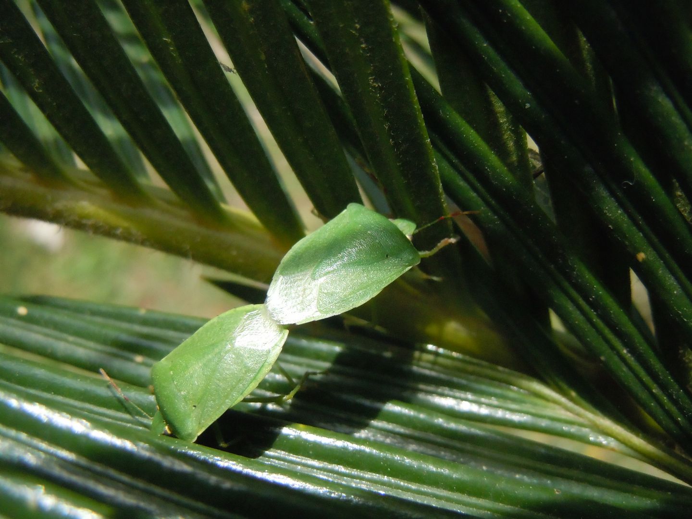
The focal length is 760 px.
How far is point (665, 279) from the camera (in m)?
0.046
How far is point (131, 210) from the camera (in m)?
0.060
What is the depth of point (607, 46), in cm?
4.2
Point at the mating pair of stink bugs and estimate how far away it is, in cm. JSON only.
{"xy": [289, 301], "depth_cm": 6.0}
